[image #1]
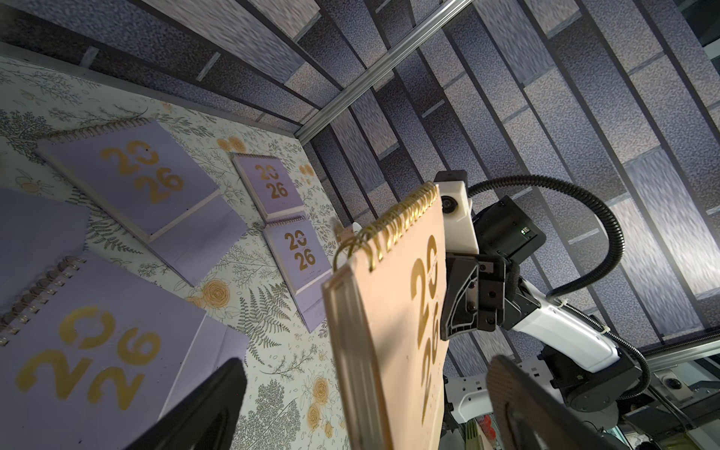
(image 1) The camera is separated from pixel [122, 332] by 0.253 meters.
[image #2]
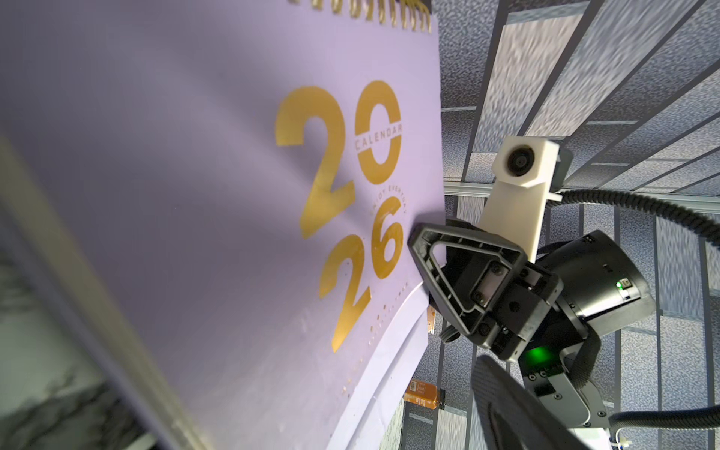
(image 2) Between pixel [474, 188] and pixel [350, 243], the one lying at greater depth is pixel [474, 188].
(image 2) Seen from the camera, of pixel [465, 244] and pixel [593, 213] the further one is pixel [593, 213].
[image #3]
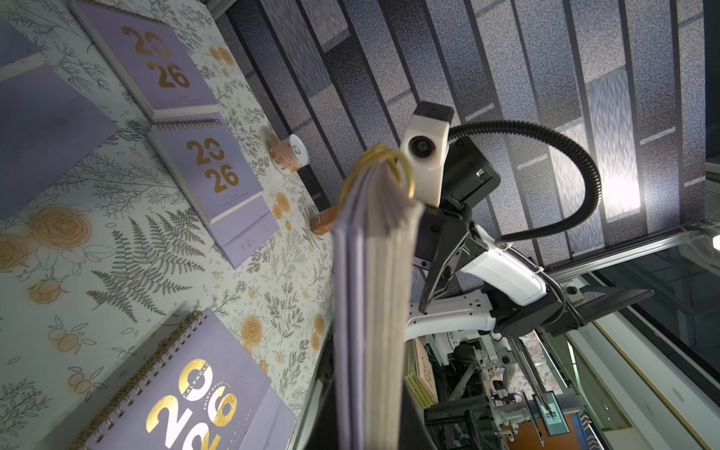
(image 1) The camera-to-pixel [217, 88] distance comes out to 0.545 meters.
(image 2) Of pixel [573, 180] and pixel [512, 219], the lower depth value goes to pixel [512, 219].
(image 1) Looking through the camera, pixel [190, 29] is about 0.418 meters away.
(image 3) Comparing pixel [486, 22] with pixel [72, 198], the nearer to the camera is pixel [72, 198].
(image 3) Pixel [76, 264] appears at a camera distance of 0.237 meters.
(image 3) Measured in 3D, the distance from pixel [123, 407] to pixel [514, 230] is 0.846 meters.
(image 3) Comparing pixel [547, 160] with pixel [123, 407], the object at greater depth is pixel [547, 160].
